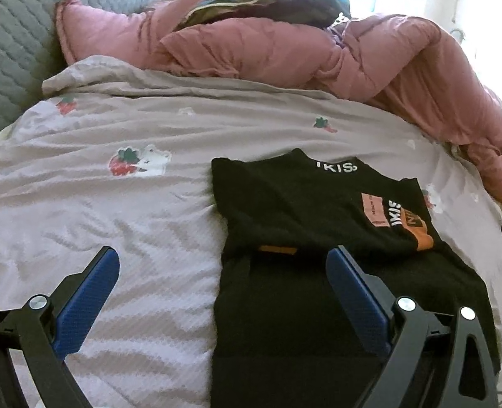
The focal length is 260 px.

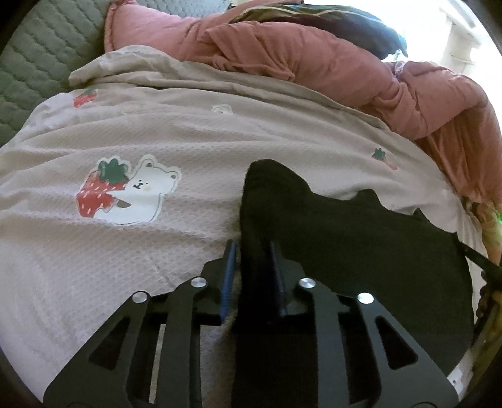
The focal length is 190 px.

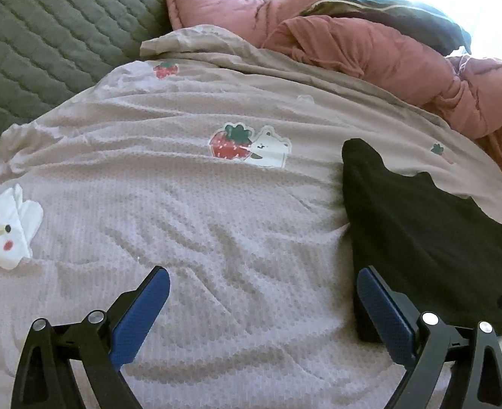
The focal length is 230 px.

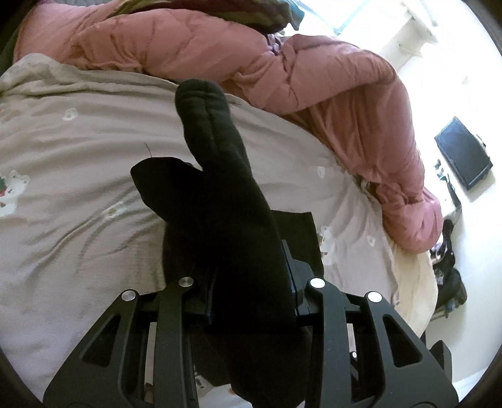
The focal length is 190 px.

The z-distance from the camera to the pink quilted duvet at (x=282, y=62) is 39.3 centimetres.
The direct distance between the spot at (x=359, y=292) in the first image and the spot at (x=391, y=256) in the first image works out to 26.2 centimetres.
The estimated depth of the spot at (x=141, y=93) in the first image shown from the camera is 50.6 centimetres.
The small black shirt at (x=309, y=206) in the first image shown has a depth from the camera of 35.1 centimetres.
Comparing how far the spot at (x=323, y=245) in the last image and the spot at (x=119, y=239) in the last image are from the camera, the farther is the spot at (x=323, y=245) in the last image.
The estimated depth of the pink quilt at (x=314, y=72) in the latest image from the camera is 38.1 centimetres.
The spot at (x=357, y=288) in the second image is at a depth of 11.3 centimetres.
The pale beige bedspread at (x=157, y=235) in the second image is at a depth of 12.6 centimetres.
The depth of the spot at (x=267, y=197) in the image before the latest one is 21.6 centimetres.
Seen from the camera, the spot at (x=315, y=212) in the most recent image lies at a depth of 40.3 centimetres.
